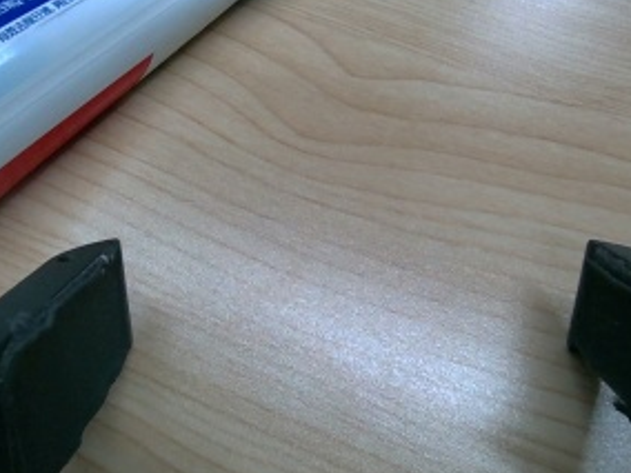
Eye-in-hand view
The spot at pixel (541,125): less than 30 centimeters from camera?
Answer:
yes
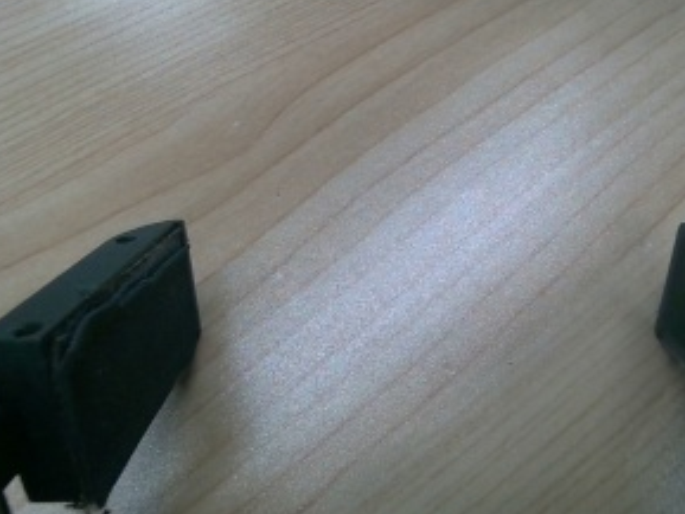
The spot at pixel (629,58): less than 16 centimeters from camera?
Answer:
yes
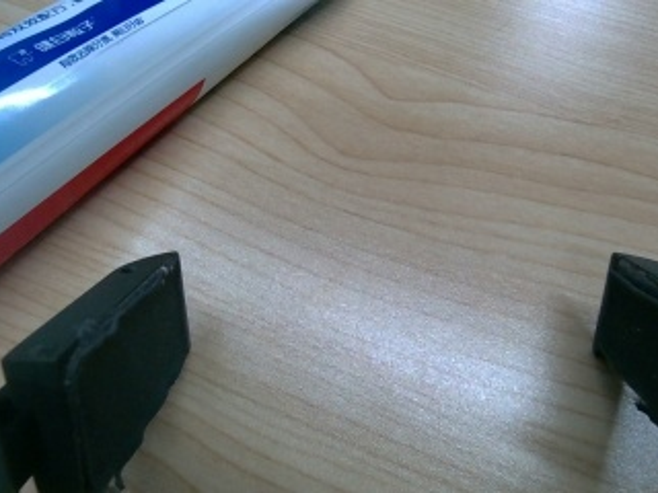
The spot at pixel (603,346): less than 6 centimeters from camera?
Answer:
no
